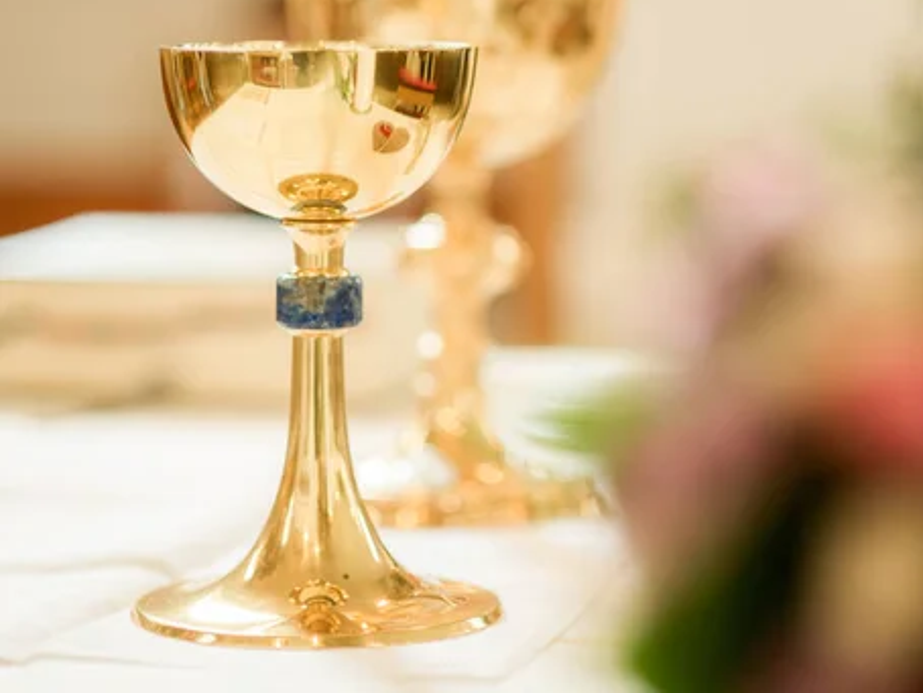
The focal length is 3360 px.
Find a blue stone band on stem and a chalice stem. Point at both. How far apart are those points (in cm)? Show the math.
Blue stone band on stem: at (318, 301), depth ≈ 112.4 cm
Chalice stem: at (322, 431), depth ≈ 114.2 cm
Gap in the image plane ≈ 4.4 cm
Depth gap = 114.2 - 112.4 = 1.8 cm
Distance = √(gap in the image plane² + depth gap²) = √(4.4² + 1.8²) = 4.8 cm
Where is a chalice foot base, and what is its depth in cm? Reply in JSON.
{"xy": [320, 620], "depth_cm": 110.5}
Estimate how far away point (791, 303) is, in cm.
73.3
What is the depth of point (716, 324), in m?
0.74
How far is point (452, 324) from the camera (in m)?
1.45
